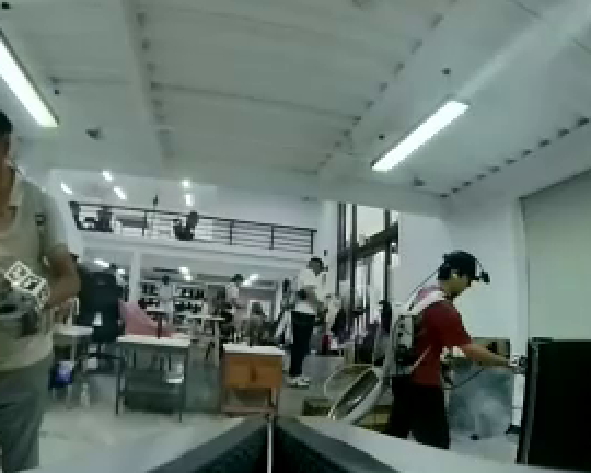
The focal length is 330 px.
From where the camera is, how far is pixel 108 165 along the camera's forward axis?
347.4 cm

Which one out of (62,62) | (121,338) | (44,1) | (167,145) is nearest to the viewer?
(44,1)

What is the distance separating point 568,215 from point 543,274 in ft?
2.188

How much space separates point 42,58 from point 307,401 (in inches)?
162.12

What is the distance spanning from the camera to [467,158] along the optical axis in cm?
343.0

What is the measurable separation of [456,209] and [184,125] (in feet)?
11.623

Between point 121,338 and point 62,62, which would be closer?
point 62,62

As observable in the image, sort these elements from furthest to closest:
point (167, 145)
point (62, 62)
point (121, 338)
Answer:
point (167, 145), point (121, 338), point (62, 62)

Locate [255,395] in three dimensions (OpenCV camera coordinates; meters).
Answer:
(-0.414, 1.695, 3.268)

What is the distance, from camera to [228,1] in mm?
1715

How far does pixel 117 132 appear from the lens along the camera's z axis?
3.150 metres

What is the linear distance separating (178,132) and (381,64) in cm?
207.6

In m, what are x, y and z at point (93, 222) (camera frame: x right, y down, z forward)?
(-3.633, -0.289, 5.316)

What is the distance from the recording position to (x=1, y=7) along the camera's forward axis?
4.739ft

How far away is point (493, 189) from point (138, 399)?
15.361ft

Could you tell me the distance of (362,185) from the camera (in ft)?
13.841

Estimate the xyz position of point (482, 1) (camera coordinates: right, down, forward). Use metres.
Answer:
(1.094, -1.357, 1.574)

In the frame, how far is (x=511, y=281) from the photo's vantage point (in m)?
3.357

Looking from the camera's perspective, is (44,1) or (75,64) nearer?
(44,1)

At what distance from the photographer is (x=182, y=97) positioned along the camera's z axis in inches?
104.54

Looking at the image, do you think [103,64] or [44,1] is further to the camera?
[103,64]

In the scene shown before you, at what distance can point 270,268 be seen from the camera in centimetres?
571.3

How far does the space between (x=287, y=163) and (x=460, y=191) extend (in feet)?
7.708
